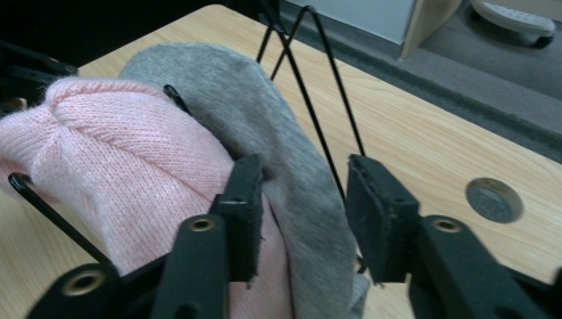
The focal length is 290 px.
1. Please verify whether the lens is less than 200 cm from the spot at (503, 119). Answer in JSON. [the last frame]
{"value": true}
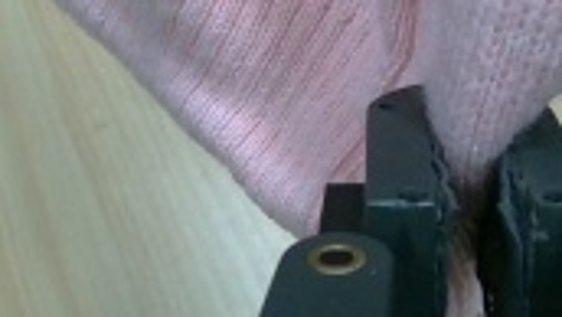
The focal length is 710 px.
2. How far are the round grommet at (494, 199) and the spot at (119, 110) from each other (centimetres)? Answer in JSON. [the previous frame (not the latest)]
{"value_cm": 32.7}
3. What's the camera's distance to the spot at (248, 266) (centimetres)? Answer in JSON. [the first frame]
{"value_cm": 7.5}
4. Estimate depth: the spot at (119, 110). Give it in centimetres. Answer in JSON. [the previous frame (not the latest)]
{"value_cm": 9.8}
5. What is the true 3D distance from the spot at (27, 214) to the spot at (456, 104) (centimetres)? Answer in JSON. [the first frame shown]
{"value_cm": 133.6}
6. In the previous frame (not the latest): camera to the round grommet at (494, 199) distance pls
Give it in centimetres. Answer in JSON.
{"value_cm": 28.0}
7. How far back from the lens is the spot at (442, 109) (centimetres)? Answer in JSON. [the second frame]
{"value_cm": 9.0}
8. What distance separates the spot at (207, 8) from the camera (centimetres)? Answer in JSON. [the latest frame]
{"value_cm": 14.1}
